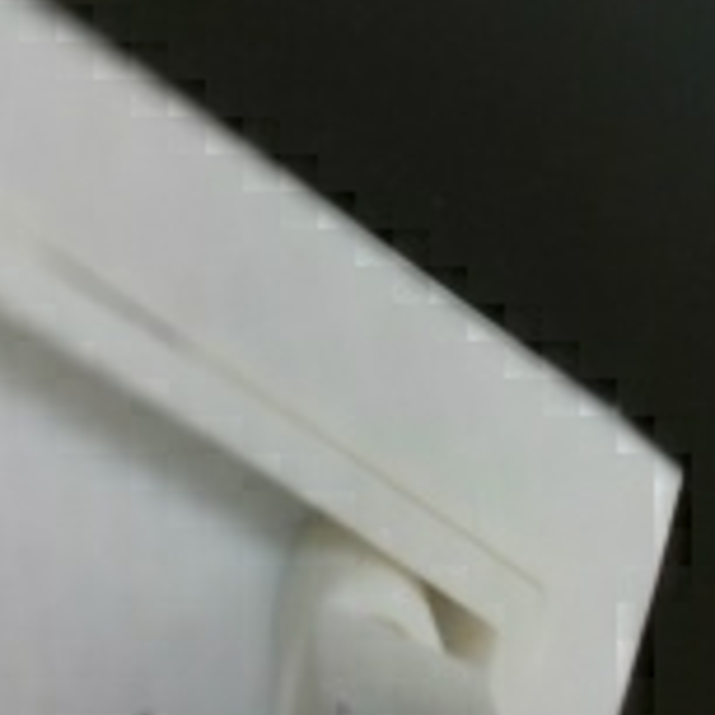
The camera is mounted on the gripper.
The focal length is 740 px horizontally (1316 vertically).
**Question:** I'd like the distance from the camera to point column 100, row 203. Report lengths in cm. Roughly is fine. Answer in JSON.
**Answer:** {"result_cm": 12}

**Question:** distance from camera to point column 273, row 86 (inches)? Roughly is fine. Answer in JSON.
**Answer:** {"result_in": 6}

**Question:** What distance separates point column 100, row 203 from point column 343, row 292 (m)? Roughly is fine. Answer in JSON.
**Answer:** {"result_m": 0.04}

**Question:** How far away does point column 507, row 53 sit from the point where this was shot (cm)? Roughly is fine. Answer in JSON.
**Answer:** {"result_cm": 15}

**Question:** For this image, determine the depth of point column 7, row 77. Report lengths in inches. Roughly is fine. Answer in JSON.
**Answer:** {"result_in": 5}

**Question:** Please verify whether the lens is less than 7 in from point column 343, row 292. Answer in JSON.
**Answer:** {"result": true}

